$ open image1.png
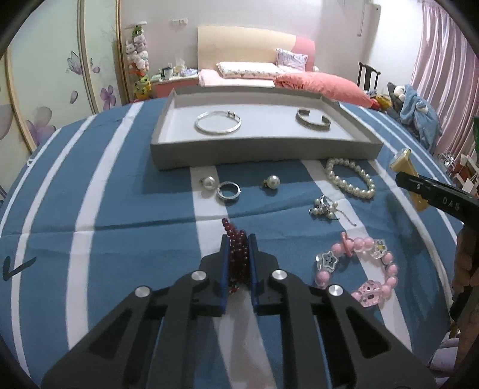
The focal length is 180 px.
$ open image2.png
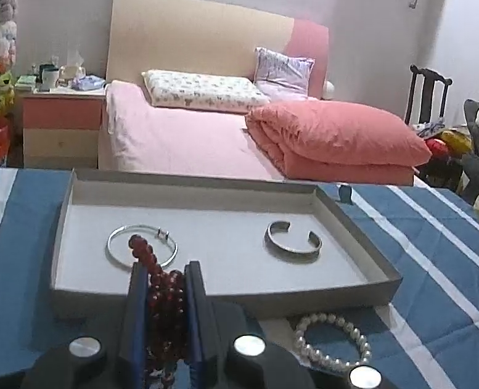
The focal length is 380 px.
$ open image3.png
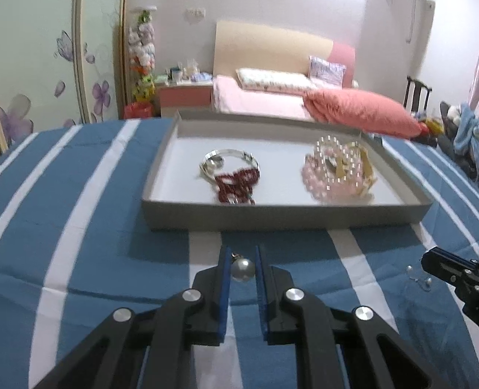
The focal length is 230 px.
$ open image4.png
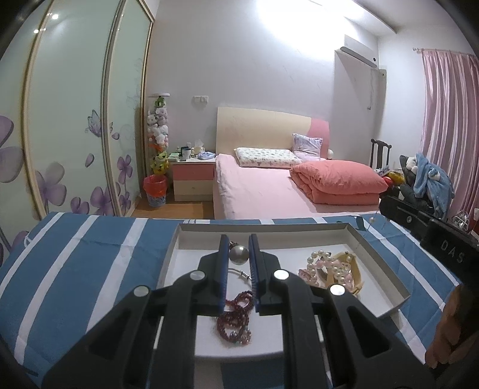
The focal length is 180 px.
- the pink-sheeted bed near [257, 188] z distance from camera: 51.5 inches.
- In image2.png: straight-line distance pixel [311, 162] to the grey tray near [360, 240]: 38.9 inches.
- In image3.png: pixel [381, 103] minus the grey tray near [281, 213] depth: 37.2 inches.
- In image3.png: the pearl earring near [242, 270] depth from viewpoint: 4.4 inches.
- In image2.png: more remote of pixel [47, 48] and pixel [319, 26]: Pixel [319, 26].
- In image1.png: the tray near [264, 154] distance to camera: 7.7 inches.
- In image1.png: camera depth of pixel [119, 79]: 54.4 inches.
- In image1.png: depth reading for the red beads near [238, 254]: 4.7 inches.
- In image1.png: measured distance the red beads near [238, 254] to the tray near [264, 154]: 4.7 inches.
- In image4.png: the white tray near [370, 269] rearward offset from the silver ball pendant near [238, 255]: 4.6 inches.
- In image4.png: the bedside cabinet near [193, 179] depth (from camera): 73.9 inches.
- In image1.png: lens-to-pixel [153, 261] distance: 4.8 inches.
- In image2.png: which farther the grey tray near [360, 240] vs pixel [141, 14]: Pixel [141, 14].
